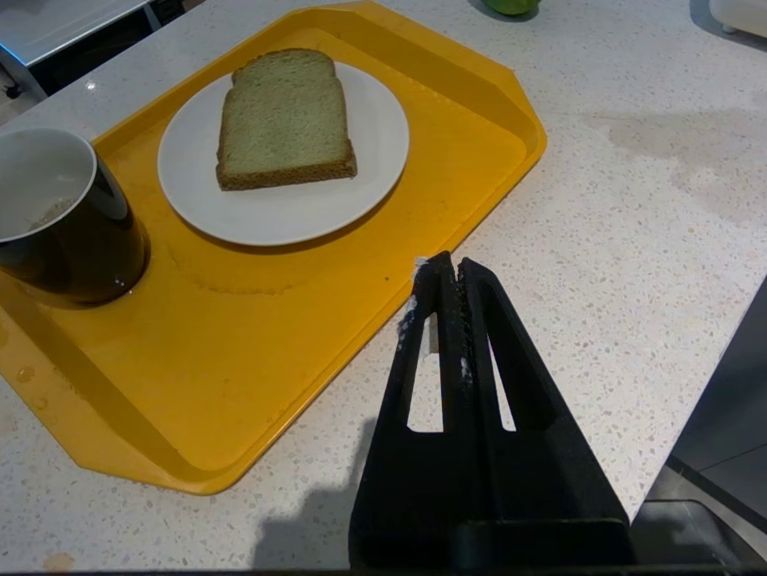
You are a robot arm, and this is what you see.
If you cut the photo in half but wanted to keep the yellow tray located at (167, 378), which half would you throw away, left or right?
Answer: Right
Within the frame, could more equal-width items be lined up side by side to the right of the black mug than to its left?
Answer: Yes
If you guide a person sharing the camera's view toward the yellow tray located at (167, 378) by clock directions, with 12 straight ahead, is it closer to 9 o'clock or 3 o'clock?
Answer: 9 o'clock
